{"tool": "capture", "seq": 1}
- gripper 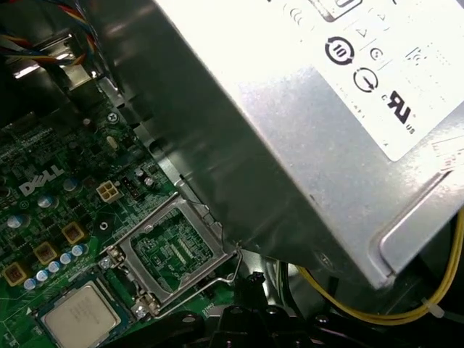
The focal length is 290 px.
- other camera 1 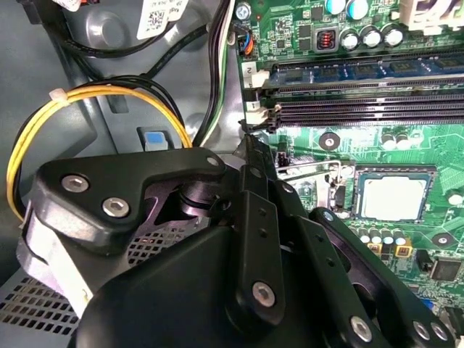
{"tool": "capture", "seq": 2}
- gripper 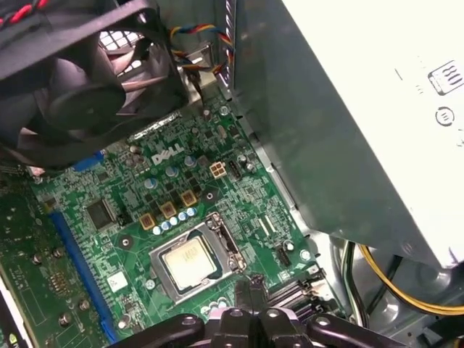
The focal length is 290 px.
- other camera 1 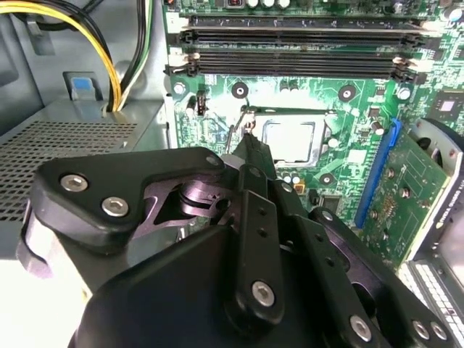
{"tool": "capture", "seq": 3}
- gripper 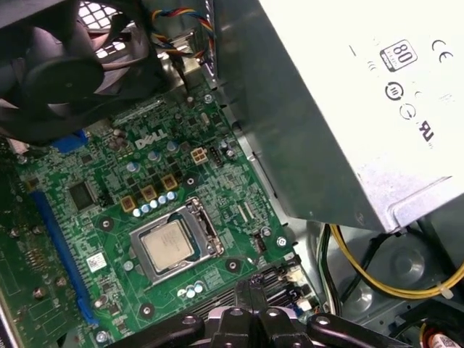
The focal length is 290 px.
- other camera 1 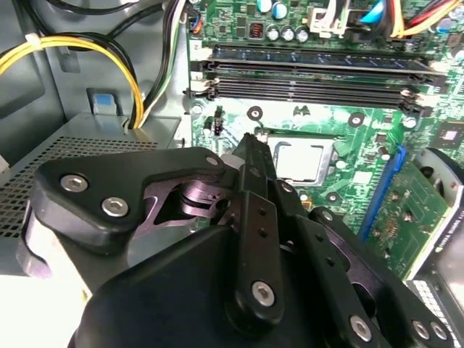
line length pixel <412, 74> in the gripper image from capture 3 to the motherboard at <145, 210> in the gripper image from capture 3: 18.9 cm
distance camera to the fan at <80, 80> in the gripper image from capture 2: 12.0 cm
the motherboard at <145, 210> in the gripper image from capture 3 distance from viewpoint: 22.2 cm
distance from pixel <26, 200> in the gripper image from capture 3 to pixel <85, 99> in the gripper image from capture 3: 9.4 cm
